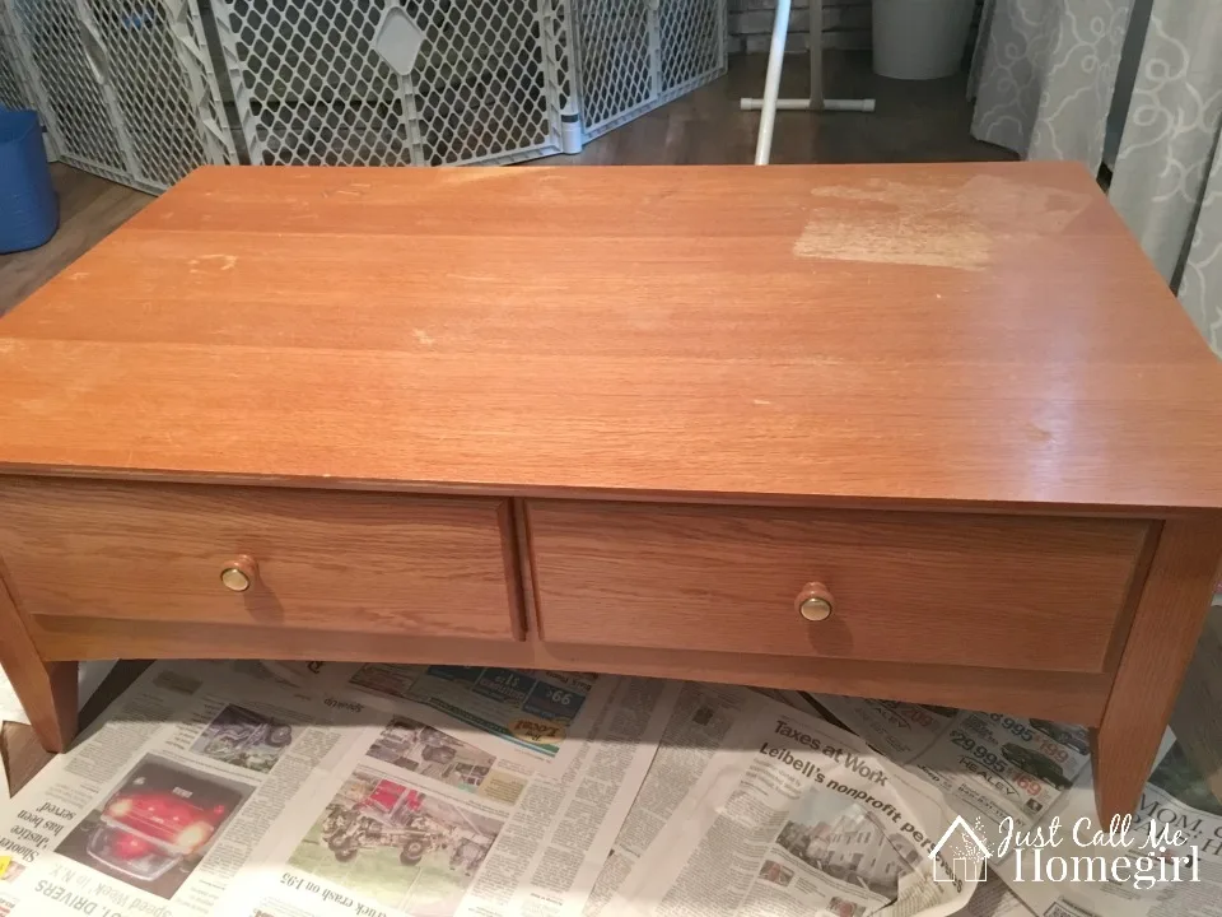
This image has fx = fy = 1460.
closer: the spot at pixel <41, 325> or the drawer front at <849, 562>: The drawer front at <849, 562>
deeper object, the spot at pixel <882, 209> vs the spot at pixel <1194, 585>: The spot at pixel <882, 209>
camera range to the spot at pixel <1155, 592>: 1.19m
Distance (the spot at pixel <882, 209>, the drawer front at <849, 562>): 0.49m
